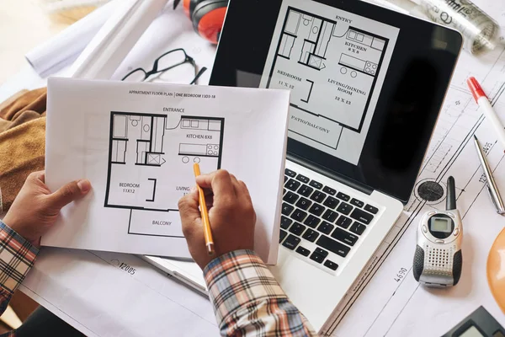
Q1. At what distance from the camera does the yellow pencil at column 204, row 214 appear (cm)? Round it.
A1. approx. 90cm

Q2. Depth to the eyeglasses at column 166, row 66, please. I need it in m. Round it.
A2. approx. 1.23m

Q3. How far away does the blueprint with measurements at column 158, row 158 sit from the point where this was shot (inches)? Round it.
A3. approx. 39in

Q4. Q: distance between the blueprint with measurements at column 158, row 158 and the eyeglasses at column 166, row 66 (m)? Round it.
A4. approx. 0.28m

